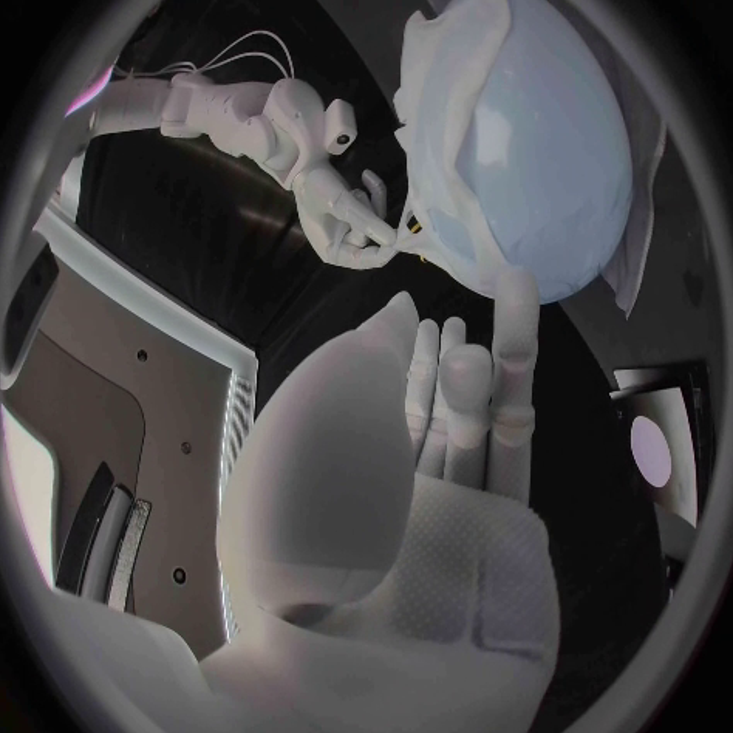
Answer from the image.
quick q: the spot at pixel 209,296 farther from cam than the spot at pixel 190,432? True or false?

True.

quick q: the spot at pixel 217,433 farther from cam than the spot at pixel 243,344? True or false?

False.

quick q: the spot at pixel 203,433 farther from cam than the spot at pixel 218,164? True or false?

True.

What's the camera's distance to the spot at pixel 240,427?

131.6 centimetres, roughly.

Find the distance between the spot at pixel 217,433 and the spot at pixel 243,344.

I get 70.1 centimetres.

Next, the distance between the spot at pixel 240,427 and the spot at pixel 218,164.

Around 132.2 centimetres, point to point.

